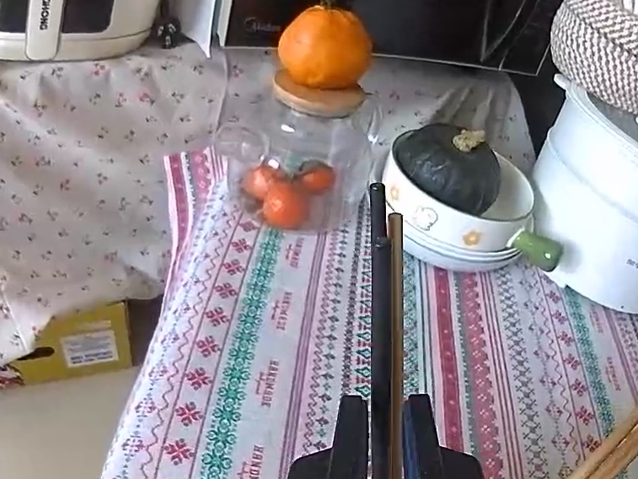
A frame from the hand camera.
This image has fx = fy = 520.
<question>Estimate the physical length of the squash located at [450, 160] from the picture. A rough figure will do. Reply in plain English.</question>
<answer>Roughly 103 mm at its longest.</answer>
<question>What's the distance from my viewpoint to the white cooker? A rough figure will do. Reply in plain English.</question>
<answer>It's about 434 mm away.</answer>
